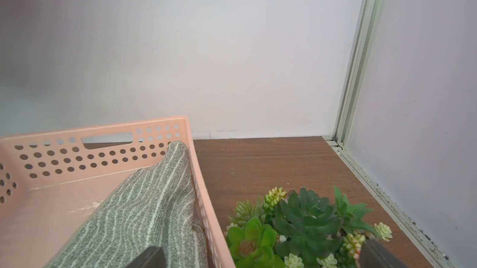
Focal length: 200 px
Q1. Quick one: lateral offset from the jaws to the white succulent planter located at (301,239)?
a. 4.5 cm right b. 4.5 cm left
A1. a

Q2. distance from camera to the dishcloth located at (145,223)?
a. 14.0 cm b. 22.3 cm c. 56.5 cm d. 35.5 cm
A2. b

Q3. What is the remaining forward travel for the fingers to reach the white succulent planter located at (301,239)?
a. 1.1 cm b. 3.5 cm c. 1.9 cm d. 6.3 cm
A3. d

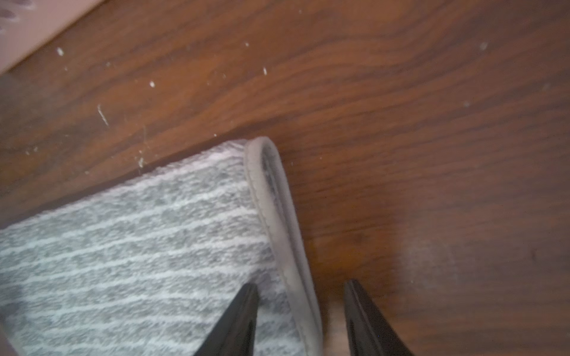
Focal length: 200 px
Q4. Quick one: lateral offset from the jaws to the doubled edging located at (278,216)? Use cm.
A4. 0.5 cm left.

Q5. distance from camera to the doubled edging located at (278,216)?
a. 5.0 cm b. 8.8 cm
A5. b

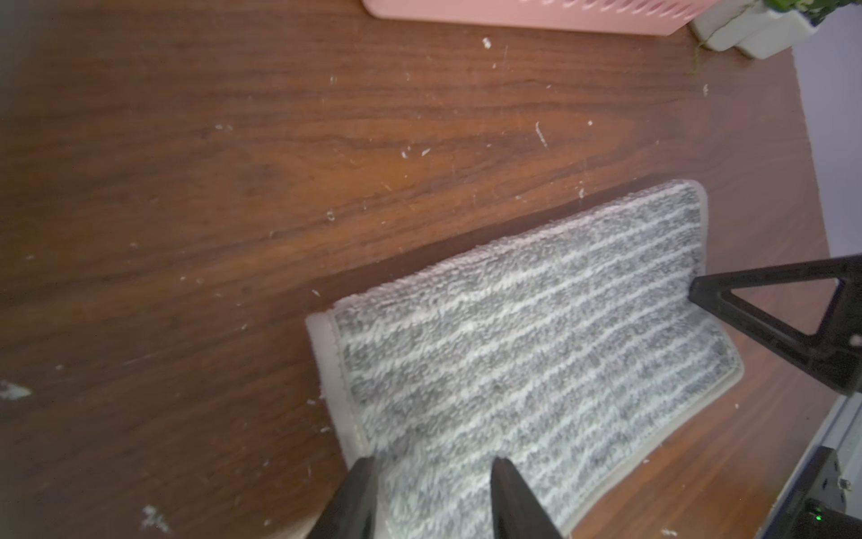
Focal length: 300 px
Q6. Quick one: lateral offset from the jaws to the fabric located at (537,355)?
a. 5.0 cm left b. 5.0 cm right
A6. b

Q7. distance from camera to the fabric located at (537,355)?
a. 14.3 cm b. 4.3 cm c. 7.8 cm
A7. a

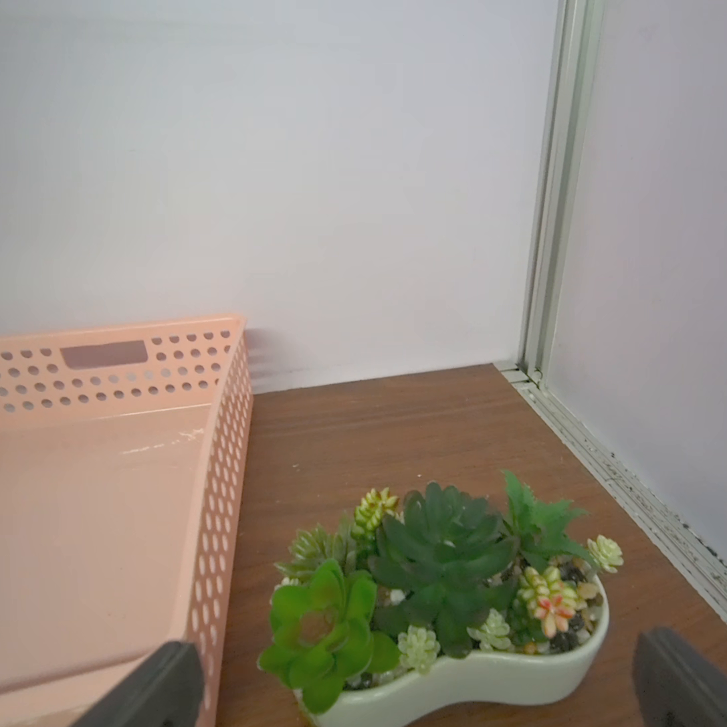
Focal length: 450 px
Q8. Quick one: lateral offset from the jaws to the succulent dish located at (441,584)?
a. 2.0 cm left b. 2.0 cm right
A8. b

Q9. distance from camera to the succulent dish located at (441,584)?
a. 32.5 cm b. 19.1 cm c. 11.2 cm
A9. b

